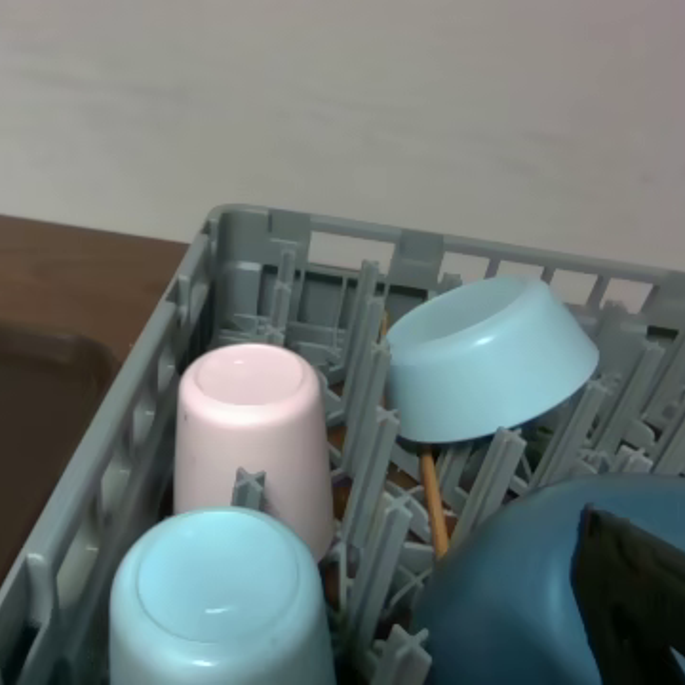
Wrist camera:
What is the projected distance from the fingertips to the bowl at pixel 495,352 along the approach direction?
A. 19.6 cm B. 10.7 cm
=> A
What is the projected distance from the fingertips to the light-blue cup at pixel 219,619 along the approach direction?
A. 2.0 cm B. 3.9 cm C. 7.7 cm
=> B
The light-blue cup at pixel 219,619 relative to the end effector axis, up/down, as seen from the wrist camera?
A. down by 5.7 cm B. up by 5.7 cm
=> A
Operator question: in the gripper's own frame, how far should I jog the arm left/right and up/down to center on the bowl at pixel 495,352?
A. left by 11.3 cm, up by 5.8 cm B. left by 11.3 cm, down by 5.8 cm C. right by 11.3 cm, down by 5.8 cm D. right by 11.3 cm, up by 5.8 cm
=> C
